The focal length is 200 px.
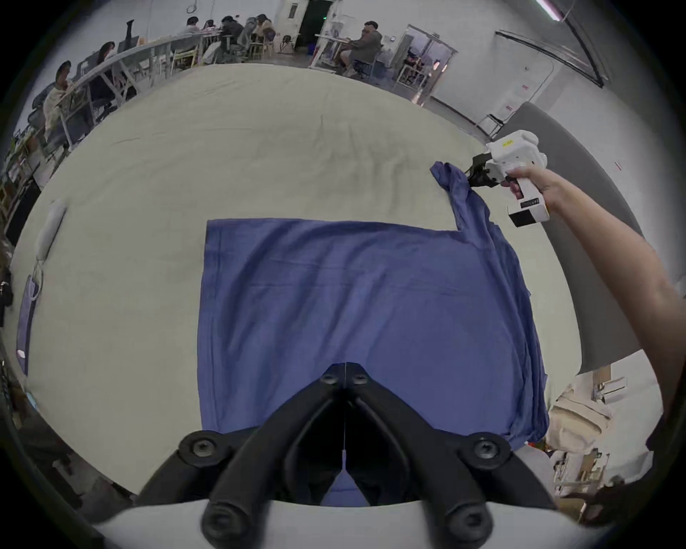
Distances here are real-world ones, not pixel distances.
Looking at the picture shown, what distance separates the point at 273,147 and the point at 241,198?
130 millimetres

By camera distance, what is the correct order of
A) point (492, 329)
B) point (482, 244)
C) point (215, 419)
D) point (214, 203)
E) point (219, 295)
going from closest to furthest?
1. point (215, 419)
2. point (219, 295)
3. point (214, 203)
4. point (492, 329)
5. point (482, 244)

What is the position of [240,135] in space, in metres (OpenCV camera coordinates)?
(-0.183, -0.248, 0.275)

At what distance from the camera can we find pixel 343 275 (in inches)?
8.62

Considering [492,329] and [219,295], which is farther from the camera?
[492,329]

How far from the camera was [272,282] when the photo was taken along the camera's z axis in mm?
191

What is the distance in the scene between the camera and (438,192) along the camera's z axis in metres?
0.369

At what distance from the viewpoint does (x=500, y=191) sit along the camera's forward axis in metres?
0.572

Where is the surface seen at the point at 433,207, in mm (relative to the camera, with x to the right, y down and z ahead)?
(164, -124, 336)

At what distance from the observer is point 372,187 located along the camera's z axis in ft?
0.991

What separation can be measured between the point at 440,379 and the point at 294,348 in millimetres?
166

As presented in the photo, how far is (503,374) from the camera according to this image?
0.223 meters

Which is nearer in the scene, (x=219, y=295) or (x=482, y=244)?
(x=219, y=295)

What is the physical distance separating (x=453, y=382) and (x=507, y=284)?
0.736 ft

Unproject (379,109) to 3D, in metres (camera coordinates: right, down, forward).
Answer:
(0.120, -0.550, 0.526)

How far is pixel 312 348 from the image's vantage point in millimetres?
176

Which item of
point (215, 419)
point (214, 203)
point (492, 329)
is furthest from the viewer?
point (492, 329)

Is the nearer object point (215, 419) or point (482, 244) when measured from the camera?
point (215, 419)

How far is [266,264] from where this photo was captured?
19.7cm

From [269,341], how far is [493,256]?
1.297 ft

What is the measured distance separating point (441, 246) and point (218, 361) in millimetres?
325

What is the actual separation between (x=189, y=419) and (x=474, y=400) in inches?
12.45

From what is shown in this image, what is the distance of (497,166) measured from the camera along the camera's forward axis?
1.014 feet
